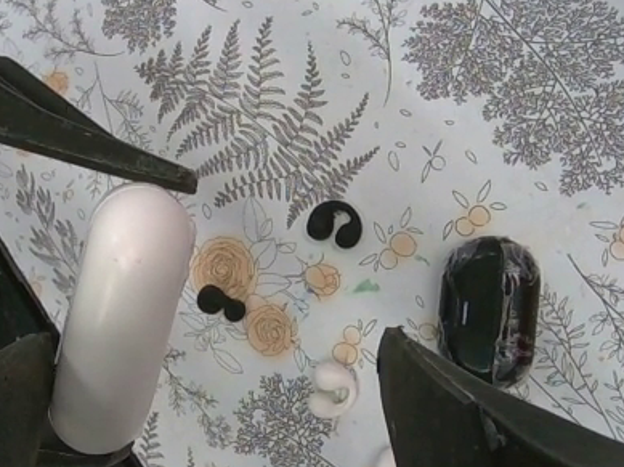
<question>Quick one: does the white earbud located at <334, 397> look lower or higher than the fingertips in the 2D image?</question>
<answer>In the 2D image, the white earbud located at <334, 397> appears lower than the fingertips.</answer>
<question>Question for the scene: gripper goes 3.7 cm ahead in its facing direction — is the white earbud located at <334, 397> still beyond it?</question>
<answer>Yes.</answer>
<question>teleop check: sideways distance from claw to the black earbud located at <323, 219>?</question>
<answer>Roughly 5.1 cm right.</answer>
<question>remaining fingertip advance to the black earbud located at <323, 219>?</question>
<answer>13.8 cm more.</answer>
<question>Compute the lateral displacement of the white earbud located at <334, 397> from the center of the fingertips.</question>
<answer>Best guess: 5.7 cm right.</answer>
